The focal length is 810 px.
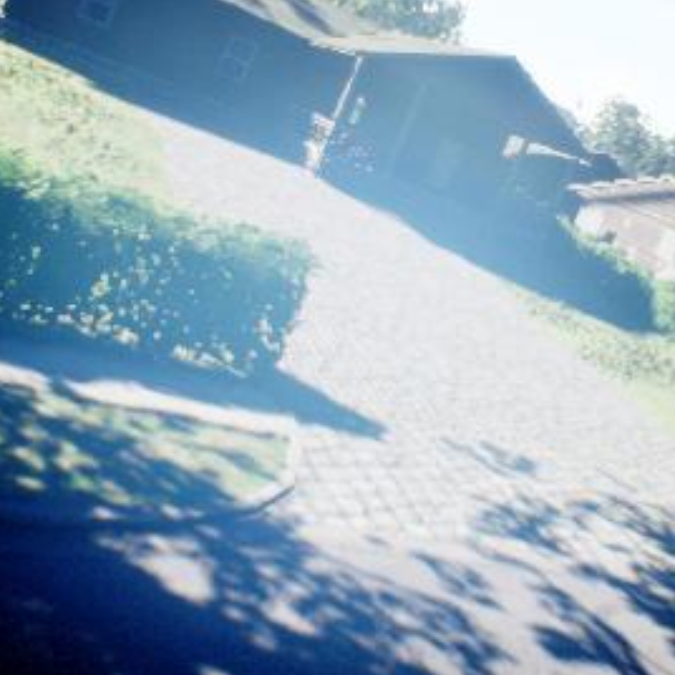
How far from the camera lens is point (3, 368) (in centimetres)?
887

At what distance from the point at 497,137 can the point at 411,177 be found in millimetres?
4449

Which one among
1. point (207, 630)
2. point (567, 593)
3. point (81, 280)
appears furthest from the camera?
point (81, 280)

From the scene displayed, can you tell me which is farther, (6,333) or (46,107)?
(46,107)

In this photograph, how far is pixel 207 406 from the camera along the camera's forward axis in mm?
9898

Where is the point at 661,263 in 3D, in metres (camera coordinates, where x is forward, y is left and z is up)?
(33.11, -13.80, 3.12)

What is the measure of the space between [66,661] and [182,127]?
2083 cm

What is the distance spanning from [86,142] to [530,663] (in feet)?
47.8

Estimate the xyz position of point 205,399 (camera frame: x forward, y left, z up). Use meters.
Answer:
(10.07, 1.49, -0.62)

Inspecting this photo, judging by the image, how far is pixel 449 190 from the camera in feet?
113

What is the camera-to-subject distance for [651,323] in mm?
29535

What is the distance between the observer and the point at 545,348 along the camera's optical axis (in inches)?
767

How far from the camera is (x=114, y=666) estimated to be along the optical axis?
19.6 ft

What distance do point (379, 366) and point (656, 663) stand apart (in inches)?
254

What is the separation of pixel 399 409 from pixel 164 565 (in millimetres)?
6024

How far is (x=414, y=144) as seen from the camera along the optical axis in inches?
1295

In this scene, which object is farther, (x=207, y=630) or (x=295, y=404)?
(x=295, y=404)

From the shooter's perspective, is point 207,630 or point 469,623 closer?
point 207,630

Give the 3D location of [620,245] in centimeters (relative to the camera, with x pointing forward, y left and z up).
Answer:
(3526, -1285, 412)

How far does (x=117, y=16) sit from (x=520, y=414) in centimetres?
2044

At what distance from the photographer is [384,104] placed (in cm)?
3164

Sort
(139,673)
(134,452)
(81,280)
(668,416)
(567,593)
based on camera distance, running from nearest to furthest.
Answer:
(139,673), (134,452), (567,593), (81,280), (668,416)

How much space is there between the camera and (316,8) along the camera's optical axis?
32.0m
